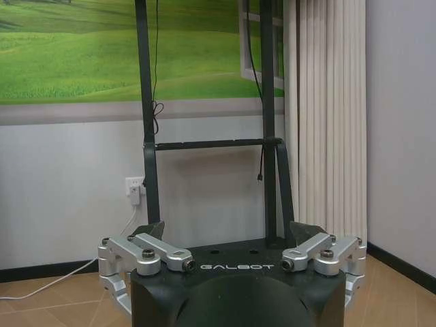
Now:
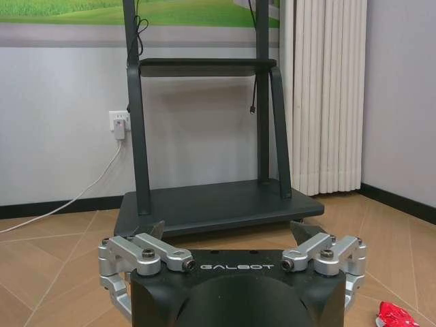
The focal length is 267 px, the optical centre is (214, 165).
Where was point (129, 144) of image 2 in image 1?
[144, 207]
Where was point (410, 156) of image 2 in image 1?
[413, 224]
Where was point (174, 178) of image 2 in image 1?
[186, 238]
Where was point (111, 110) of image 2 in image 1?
[127, 176]
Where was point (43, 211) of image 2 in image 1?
[65, 272]
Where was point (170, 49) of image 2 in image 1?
[183, 120]
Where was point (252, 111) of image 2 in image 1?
[259, 179]
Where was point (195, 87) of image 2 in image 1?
[206, 153]
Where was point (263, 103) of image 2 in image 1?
[270, 170]
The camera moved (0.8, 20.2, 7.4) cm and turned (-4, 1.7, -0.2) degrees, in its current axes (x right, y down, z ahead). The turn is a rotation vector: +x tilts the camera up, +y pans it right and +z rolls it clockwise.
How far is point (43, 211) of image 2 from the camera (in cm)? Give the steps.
Match in image 1: (65, 272)
Lens distortion: small
With the camera's turn undone = (65, 272) rotated by (4, -1.7, 0.2) degrees = (58, 252)
Parallax in y = 252 - 211 = 41 px
Pixels from centre = 252 - 165 = 87 px
Depth = (focal length * move down - pixels from centre * move ahead) / parallax = (267 * 20.2 - 87 * 7.4) / 41 = (5393.4 - 643.8) / 41 = 4749.6 / 41 = 115.8 cm
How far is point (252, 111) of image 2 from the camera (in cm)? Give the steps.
Match in image 1: (259, 179)
Lens distortion: small
With the camera's turn undone = (259, 179) rotated by (4, -1.7, 0.2) degrees = (251, 160)
Parallax in y = 160 - 111 = 49 px
Pixels from centre = 160 - 165 = -5 px
Depth = (focal length * move down - pixels from centre * move ahead) / parallax = (267 * 20.2 - (-5) * 7.4) / 49 = (5393.4 - (-37)) / 49 = 5430.4 / 49 = 110.8 cm
